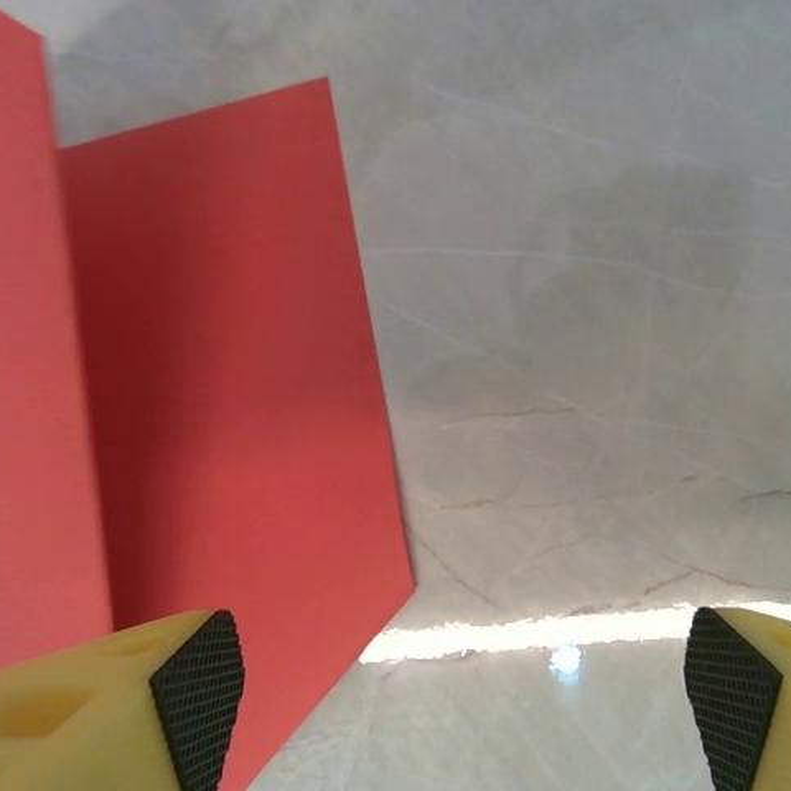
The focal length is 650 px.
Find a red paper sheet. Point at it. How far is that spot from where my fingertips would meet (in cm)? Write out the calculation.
Where the fingertips would meet: pixel (462, 642), depth: about 9.3 cm
Red paper sheet: pixel (241, 432), depth: about 13.5 cm
Ahead = object depth - fingertip depth = 13.5 - 9.3 = 4.2 cm
Right of the fingertips: about -4.5 cm
Down from the fingertips: about -2.8 cm
Total distance = sqrt(ahead^2 + right^2 + down^2) = sqrt(4.2^2 + (-4.5)^2 + (-2.8)^2) = 6.8 cm
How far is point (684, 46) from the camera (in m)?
0.097
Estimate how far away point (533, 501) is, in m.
0.121
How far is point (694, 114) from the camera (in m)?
0.099
